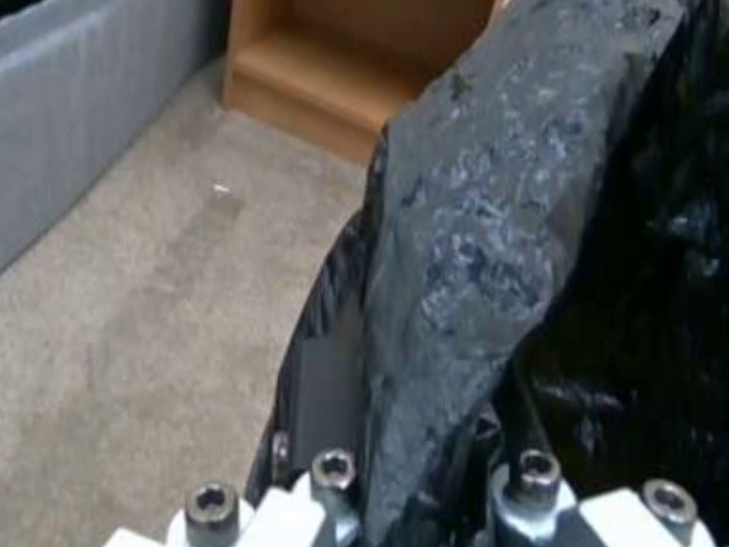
Q: What is the distance between the camera and the surface at x=370, y=42? (Unit: millimeters) No need to be exact. Number only.
A: 1225
Q: What is the distance between the camera and the surface at x=210, y=272? (Unit: millimeters) No need to be exact. Number only.
A: 750
Q: What is the distance between the camera and the surface at x=504, y=53? (Unit: millimeters) No need to be exact. Number only.
A: 133
Q: What is the distance between the camera and the surface at x=542, y=85? (Unit: millimeters) No need to be exact. Number only.
A: 123
Q: What is the distance between the camera and the surface at x=685, y=422? (Unit: millimeters) No need to be exact. Number only.
A: 218
Q: What is the distance between the camera and the surface at x=27, y=163? (Unit: millimeters) No need to be exact. Number only.
A: 641
Q: Taking 620 millimeters as the threshold, is the surface at x=456, y=0 beyond it from the camera? Yes or no?
A: Yes.
